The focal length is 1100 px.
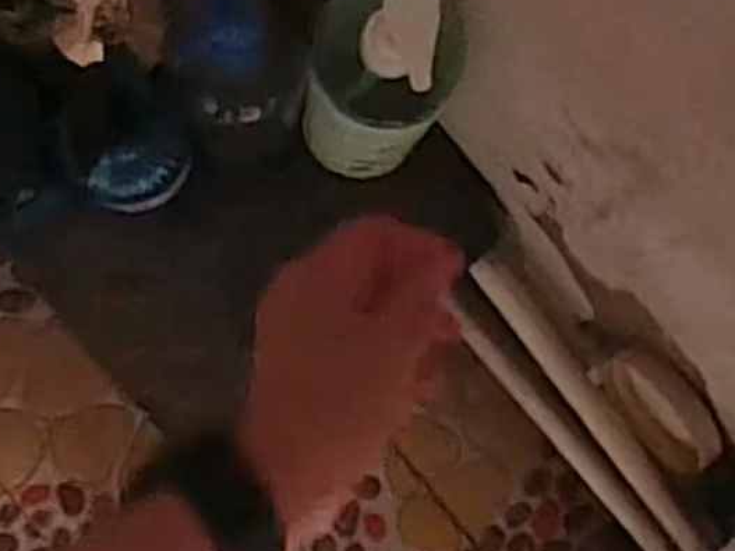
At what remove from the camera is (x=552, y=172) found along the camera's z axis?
2.220ft

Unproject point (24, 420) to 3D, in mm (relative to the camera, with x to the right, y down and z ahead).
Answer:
(-313, 132, 999)

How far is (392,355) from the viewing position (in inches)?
15.36

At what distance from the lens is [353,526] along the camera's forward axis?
1.00 meters

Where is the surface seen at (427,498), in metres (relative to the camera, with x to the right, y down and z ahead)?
(0.055, 0.205, 1.015)

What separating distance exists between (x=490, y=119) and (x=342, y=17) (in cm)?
13.0

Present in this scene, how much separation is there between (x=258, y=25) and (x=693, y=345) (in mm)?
344

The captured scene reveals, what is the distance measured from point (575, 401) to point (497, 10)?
1.185 ft

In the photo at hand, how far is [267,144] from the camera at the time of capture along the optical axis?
2.512ft

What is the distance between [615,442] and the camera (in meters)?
0.83

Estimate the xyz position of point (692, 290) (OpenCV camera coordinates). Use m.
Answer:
(0.183, 0.009, 0.627)

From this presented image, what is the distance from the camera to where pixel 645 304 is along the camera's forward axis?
2.281 feet

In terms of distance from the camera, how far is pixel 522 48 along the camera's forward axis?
583mm

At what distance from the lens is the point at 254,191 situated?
77.7 centimetres

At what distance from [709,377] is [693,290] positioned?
3.81 inches

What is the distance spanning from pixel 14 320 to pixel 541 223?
0.50 m

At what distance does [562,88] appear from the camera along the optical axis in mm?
580

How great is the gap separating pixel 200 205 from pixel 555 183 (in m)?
0.25
